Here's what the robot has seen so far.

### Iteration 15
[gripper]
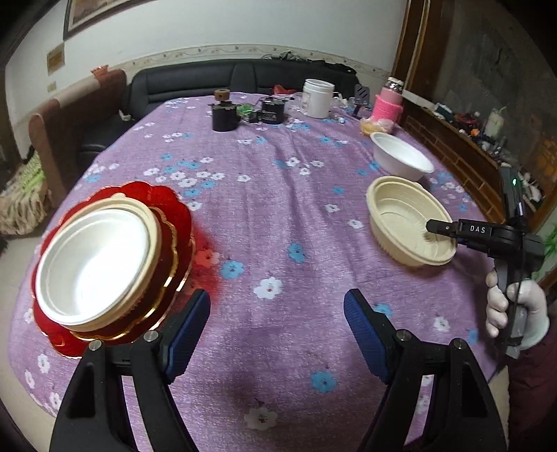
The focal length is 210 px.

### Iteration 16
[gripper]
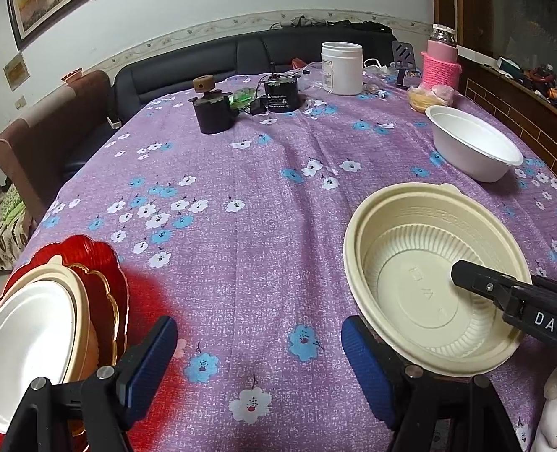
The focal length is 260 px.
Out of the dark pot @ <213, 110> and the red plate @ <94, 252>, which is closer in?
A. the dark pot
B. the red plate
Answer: B
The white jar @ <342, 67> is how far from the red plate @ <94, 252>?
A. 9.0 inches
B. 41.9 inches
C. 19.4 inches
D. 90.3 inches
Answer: C
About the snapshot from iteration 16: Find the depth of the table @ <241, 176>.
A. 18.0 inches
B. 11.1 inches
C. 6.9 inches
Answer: B
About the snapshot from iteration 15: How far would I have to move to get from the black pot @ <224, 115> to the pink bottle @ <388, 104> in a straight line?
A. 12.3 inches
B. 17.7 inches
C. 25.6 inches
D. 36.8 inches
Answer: B
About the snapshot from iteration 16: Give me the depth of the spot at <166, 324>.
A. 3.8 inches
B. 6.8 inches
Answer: A
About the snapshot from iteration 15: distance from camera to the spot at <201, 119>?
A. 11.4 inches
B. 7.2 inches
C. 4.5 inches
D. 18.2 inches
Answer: D
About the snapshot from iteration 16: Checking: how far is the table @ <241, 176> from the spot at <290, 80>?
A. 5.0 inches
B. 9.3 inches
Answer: B
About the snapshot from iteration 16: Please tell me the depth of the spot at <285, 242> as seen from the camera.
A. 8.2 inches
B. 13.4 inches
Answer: A
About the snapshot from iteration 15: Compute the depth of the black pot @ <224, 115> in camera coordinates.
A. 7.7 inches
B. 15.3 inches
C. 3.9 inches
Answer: B
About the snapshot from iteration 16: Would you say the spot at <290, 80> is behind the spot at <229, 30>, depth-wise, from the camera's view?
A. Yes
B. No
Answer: B
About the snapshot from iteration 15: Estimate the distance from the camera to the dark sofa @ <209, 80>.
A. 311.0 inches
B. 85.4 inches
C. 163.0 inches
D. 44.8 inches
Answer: D
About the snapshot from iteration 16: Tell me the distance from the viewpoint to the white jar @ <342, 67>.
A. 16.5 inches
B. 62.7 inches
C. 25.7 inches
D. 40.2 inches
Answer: A
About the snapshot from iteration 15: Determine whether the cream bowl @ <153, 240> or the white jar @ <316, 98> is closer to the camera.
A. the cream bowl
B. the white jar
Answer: A
